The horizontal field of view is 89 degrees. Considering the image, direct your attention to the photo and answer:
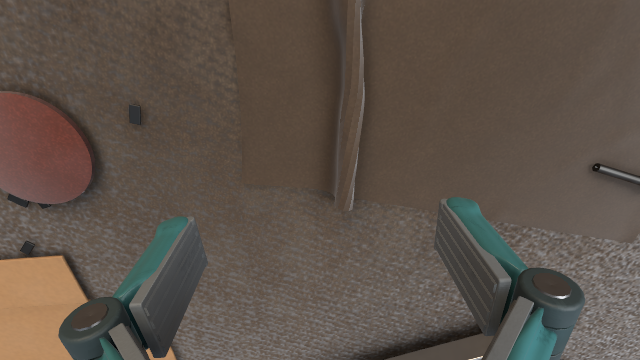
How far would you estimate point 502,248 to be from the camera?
100 mm

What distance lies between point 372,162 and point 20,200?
0.29m

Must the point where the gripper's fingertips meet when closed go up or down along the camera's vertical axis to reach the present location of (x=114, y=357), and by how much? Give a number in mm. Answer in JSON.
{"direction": "down", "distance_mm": 21}

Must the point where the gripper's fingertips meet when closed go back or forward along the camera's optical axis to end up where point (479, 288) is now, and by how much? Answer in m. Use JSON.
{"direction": "back", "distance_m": 0.035}

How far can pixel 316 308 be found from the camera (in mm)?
341

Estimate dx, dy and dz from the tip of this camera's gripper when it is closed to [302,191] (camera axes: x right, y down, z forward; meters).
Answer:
(-0.014, -0.011, 0.140)

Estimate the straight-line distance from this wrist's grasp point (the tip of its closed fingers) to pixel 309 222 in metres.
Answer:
0.16

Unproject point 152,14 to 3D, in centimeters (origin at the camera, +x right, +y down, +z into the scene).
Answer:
(-10.8, -10.7, 21.0)

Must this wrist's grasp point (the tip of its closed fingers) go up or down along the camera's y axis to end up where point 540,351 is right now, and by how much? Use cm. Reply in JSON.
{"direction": "down", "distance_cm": 2.0}

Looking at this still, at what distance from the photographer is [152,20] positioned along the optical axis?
21.2cm

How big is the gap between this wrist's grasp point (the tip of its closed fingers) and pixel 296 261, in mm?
186

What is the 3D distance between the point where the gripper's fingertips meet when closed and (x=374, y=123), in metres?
0.14

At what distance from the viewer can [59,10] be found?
0.21 m

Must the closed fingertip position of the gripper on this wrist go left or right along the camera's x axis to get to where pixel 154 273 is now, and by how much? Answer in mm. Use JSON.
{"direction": "left", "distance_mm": 51}

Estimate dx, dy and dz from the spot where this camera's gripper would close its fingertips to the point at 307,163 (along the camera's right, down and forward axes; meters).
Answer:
(-0.009, -0.034, 0.127)

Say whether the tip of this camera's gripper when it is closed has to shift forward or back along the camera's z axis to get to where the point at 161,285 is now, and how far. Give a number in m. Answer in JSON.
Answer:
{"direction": "back", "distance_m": 0.034}

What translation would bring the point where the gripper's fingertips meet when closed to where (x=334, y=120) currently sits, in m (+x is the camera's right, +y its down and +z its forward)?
(0.011, -0.065, 0.106)

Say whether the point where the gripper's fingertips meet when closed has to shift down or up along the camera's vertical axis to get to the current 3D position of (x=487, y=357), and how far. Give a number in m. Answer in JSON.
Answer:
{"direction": "down", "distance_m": 0.018}

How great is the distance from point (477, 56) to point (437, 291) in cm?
22.8

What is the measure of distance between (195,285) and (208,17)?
0.17 metres
